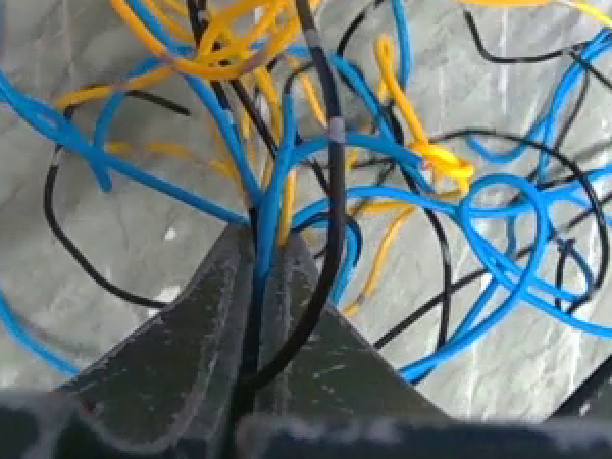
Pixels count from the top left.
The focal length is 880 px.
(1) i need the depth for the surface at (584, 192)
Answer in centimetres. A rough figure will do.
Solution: Around 27cm.
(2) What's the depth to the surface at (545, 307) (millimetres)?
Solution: 274mm.
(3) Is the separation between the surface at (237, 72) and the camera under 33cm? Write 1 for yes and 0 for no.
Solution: 1
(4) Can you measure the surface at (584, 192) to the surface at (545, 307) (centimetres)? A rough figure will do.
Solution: Looks like 4cm.
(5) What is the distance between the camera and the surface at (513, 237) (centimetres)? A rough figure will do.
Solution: About 25cm from the camera.
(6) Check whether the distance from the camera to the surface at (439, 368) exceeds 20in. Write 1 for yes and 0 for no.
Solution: 0
